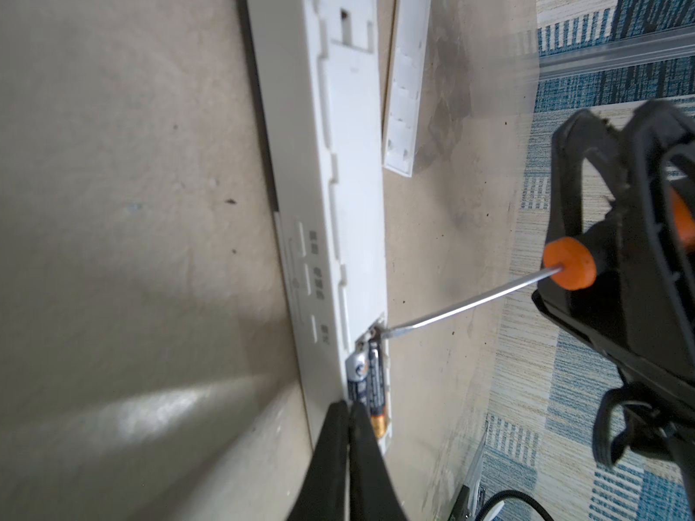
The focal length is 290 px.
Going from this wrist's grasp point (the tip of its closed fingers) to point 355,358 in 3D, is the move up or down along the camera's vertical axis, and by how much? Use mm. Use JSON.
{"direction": "up", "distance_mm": 21}

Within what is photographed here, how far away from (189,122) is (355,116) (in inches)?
1.51

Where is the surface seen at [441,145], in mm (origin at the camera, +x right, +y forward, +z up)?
(62, 190, 71)

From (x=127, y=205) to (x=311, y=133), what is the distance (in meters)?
0.040

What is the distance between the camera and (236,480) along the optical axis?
0.090 meters

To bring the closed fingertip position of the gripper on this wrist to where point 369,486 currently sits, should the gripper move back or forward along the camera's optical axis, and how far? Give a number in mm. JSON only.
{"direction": "back", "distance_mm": 32}

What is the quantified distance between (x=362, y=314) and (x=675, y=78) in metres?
0.789

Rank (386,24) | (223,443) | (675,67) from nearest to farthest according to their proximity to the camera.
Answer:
(223,443)
(386,24)
(675,67)

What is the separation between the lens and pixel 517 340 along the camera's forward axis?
24.78 inches

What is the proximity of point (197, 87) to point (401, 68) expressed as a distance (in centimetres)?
9.9

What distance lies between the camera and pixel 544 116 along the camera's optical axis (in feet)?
2.046

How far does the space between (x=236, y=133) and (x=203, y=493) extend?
0.091 metres

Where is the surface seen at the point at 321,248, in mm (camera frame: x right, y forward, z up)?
(-7, 77, 3)

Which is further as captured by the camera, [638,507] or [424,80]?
[638,507]

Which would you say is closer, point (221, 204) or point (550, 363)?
point (221, 204)

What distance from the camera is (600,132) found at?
10.9 centimetres

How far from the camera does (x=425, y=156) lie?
0.562 feet

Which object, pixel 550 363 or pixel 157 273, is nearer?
pixel 157 273

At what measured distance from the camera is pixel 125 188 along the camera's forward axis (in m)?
0.056

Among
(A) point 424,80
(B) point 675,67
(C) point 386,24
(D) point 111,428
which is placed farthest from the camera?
(B) point 675,67

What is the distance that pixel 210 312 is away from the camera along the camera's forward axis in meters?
0.075

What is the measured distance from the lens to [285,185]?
0.077 meters

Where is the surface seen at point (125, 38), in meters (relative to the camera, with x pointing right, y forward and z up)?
(-0.041, 0.052, 0.038)

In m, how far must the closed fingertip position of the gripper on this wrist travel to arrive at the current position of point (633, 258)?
0.107

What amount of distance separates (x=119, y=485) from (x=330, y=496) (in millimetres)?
45

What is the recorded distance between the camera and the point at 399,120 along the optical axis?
0.442 feet

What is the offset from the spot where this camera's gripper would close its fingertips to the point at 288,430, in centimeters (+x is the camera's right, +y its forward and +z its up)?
(-2.0, 1.0, -0.9)
